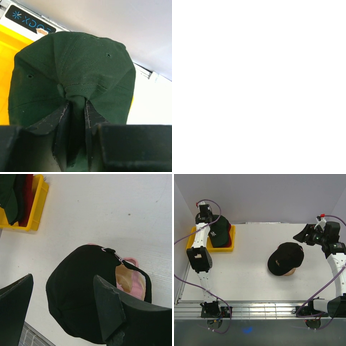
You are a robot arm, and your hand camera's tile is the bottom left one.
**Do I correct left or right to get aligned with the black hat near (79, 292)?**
right

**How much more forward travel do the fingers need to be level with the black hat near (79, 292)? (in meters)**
0.010

